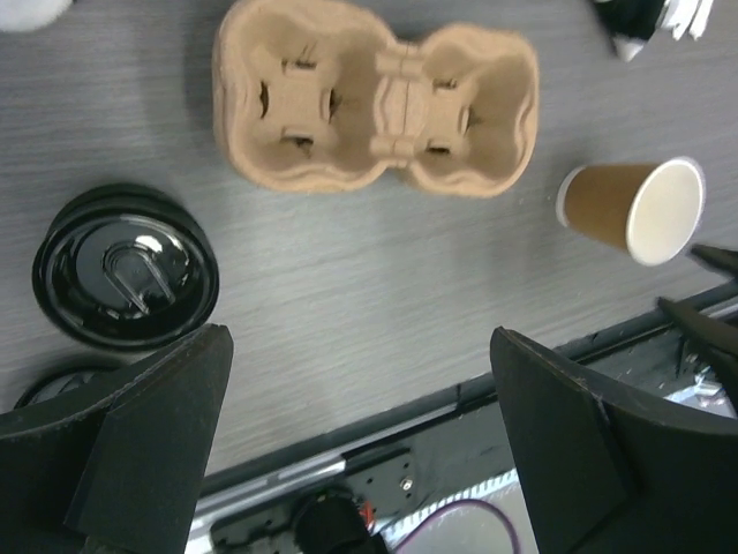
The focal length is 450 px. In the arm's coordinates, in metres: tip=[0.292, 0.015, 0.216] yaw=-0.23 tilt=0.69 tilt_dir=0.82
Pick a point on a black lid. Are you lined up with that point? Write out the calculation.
Black lid: pixel (127, 268)
Where the gripper would land if it went straight down: (254, 228)
Offset right in the picture ≈ -0.081 m
Offset up in the picture ≈ -0.007 m
Picture right, in the arm's axes = (cos(yaw), sin(yaw)) = (cos(-0.23), sin(-0.23)) = (0.974, -0.228)
Picture up, in the arm's axes = (-sin(yaw), cos(yaw)) = (0.228, 0.974)
Move = offset right × picture right + offset up × picture up = -0.081 × (0.974, -0.228) + (-0.007) × (0.228, 0.974) = (-0.080, 0.012) m
Target = tip + move = (0.292, 0.015) + (-0.080, 0.012) = (0.212, 0.027) m
Length of the move = √((-0.080)² + 0.012²) = 0.081 m
Lined up (within 0.02 m)? 0.081 ≥ 0.02, so no
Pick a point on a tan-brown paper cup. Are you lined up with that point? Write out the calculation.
Tan-brown paper cup: pixel (641, 210)
Where the gripper would land if it went straight down: (254, 228)
Offset right in the picture ≈ 0.289 m
Offset up in the picture ≈ 0.011 m
Picture right, in the arm's axes = (cos(yaw), sin(yaw)) = (cos(-0.23), sin(-0.23)) = (0.974, -0.228)
Picture up, in the arm's axes = (-sin(yaw), cos(yaw)) = (0.228, 0.974)
Move = offset right × picture right + offset up × picture up = 0.289 × (0.974, -0.228) + 0.011 × (0.228, 0.974) = (0.284, -0.055) m
Target = tip + move = (0.292, 0.015) + (0.284, -0.055) = (0.576, -0.040) m
Length of the move = √(0.284² + (-0.055)²) = 0.289 m
Lined up (within 0.02 m)? 0.289 ≥ 0.02, so no
